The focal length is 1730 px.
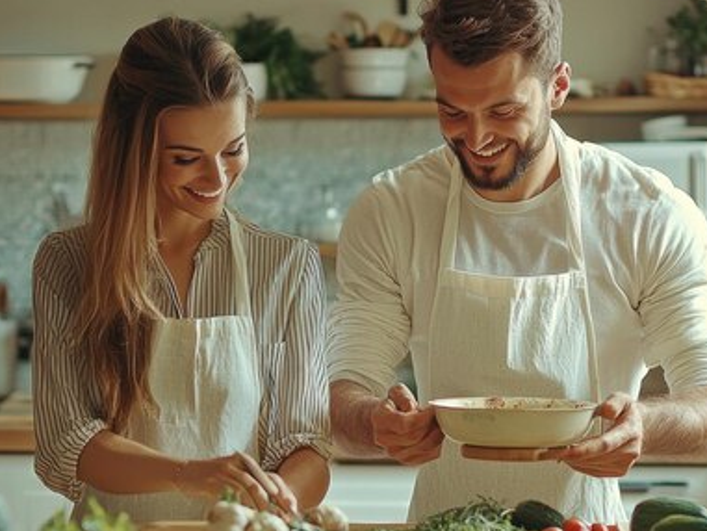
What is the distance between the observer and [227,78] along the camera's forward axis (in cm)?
275

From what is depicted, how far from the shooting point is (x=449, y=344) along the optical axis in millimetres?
3014

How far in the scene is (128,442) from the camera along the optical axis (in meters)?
2.73

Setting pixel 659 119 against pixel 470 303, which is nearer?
pixel 470 303

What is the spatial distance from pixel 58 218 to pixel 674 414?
10.9 feet

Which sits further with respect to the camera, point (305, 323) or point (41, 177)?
point (41, 177)

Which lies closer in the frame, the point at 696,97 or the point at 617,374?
the point at 617,374

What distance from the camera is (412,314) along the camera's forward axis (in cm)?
307

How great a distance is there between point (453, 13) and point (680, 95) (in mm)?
2641

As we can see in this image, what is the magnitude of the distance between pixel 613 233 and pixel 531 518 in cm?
60

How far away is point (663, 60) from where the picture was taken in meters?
5.44

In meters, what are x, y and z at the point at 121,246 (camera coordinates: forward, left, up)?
(2.76, 0.37, 0.03)

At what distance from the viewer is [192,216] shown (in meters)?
2.87

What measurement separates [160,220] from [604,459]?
85cm

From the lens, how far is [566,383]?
2.97 meters

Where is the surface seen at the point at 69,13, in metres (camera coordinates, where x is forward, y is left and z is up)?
(5.72, 0.94, 0.83)

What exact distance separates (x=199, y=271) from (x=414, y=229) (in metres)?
0.41

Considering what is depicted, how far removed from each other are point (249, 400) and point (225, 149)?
0.43 meters

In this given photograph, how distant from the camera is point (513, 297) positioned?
3.00 meters

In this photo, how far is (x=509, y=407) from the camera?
2.61m

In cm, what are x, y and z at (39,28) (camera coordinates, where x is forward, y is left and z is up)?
(572, 104, 78)
